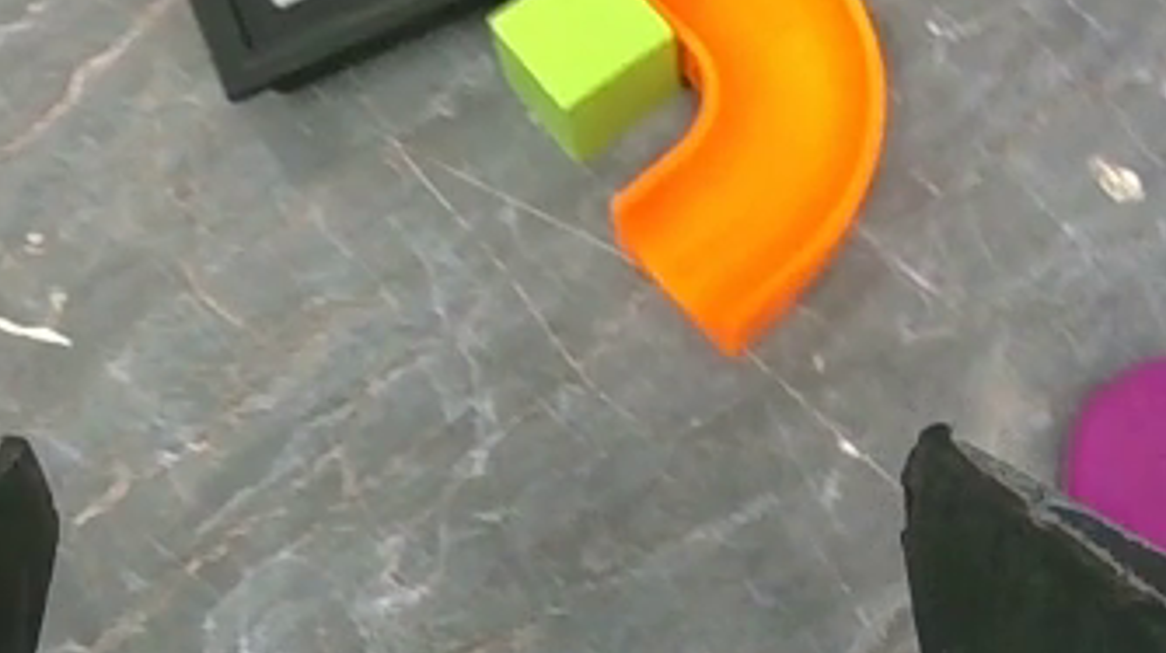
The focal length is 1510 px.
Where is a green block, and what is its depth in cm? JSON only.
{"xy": [584, 36], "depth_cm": 27.3}
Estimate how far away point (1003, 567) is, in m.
0.121
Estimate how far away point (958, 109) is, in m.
0.284
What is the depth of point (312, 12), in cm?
28.8
